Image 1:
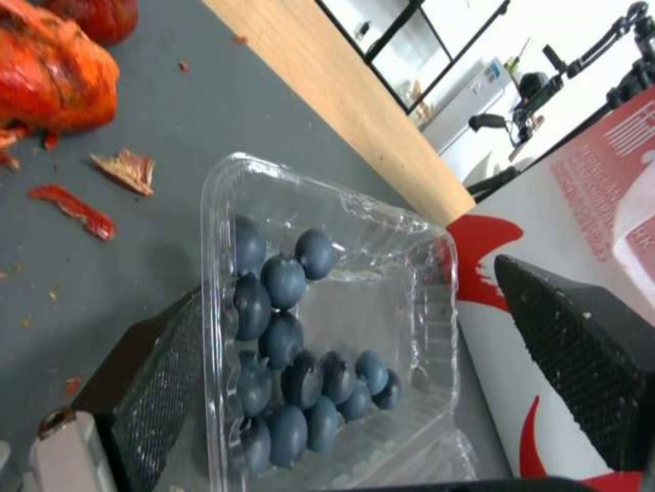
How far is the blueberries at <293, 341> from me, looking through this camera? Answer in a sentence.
The range from the camera to the blueberries at <293, 341> is 14.5 cm.

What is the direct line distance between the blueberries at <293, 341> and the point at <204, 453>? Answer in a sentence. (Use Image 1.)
Taking depth into account, the blueberries at <293, 341> and the point at <204, 453> are 4.7 cm apart.

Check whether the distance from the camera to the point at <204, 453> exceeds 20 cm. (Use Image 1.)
No

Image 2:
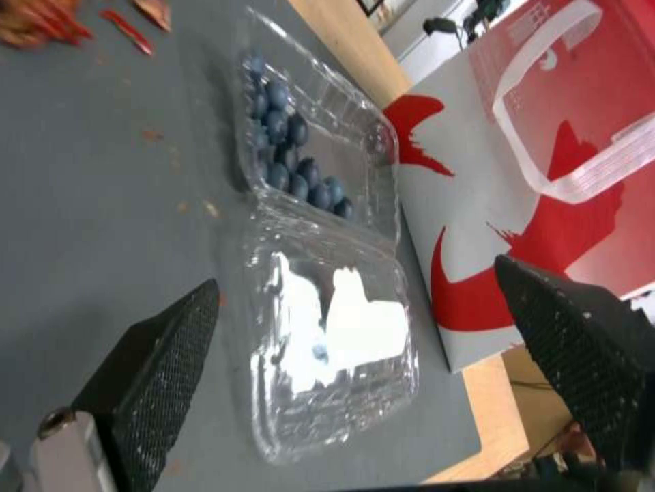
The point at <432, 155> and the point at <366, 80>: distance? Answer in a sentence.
The vector from the point at <432, 155> to the point at <366, 80> has a length of 18.5 cm.

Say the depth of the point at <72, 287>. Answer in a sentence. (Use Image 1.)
Along the camera's viewing axis, the point at <72, 287> is 11.5 cm out.

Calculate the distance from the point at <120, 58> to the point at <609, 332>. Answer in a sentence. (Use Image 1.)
Measured in 3D, the distance from the point at <120, 58> to the point at <609, 332> is 21.8 cm.

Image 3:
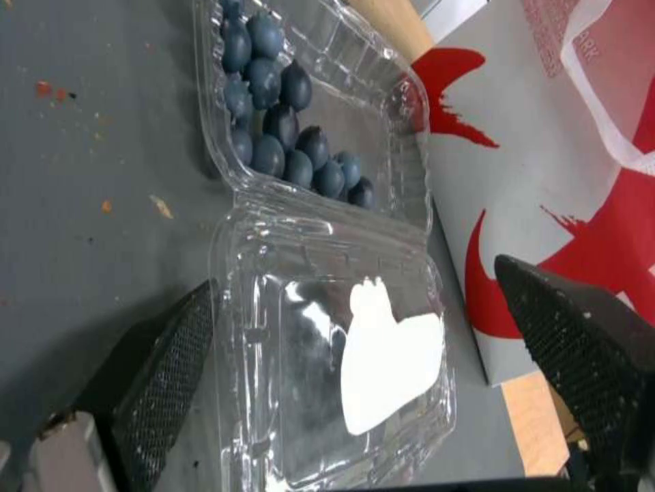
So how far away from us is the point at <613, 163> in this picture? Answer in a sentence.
The depth at the point at <613, 163> is 25.7 cm.

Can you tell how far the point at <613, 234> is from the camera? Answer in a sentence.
Relative to the camera, the point at <613, 234> sits at a depth of 26.5 cm.

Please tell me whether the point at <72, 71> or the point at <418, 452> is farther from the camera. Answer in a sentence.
Between the point at <72, 71> and the point at <418, 452>, the object deeper in the scene is the point at <418, 452>.

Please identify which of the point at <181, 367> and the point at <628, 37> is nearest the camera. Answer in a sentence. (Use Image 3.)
Between the point at <181, 367> and the point at <628, 37>, the one more in the foreground is the point at <181, 367>.

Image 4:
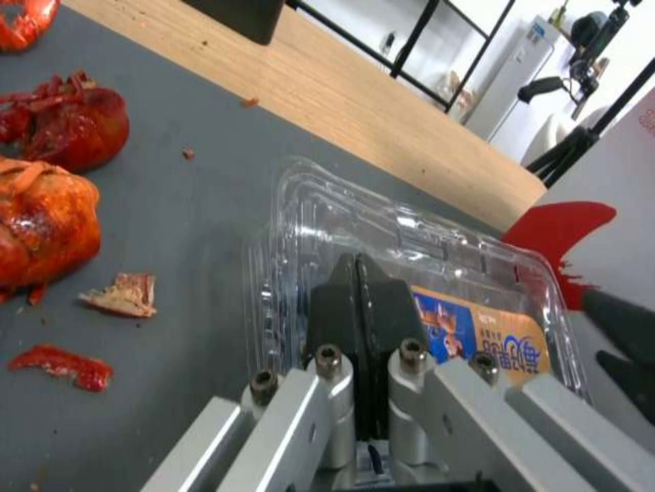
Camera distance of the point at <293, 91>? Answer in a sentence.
The point at <293, 91> sits 32.1 cm from the camera.

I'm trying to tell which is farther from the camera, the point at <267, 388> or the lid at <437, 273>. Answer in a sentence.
From the camera's viewpoint, the farther of the point at <267, 388> and the lid at <437, 273> is the lid at <437, 273>.

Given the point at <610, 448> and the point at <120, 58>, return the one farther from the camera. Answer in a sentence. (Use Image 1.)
Of the point at <610, 448> and the point at <120, 58>, the camera is farther from the point at <120, 58>.

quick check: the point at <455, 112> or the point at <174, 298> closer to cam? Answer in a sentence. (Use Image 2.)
In the comparison between the point at <455, 112> and the point at <174, 298>, the closer to the camera is the point at <174, 298>.

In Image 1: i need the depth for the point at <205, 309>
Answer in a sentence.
From where the picture was taken, the point at <205, 309> is about 11.1 cm away.

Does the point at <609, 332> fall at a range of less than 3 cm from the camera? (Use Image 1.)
No

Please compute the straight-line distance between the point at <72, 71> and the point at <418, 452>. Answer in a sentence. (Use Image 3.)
Between the point at <72, 71> and the point at <418, 452>, the distance is 22.9 cm.

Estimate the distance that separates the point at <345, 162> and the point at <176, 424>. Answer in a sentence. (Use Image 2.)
Measured in 3D, the distance from the point at <345, 162> to the point at <176, 424> is 28.7 cm.

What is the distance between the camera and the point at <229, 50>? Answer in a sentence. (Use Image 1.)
The camera is separated from the point at <229, 50> by 25.9 cm.

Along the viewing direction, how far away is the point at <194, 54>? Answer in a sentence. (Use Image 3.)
Along the camera's viewing axis, the point at <194, 54> is 16.6 cm out.

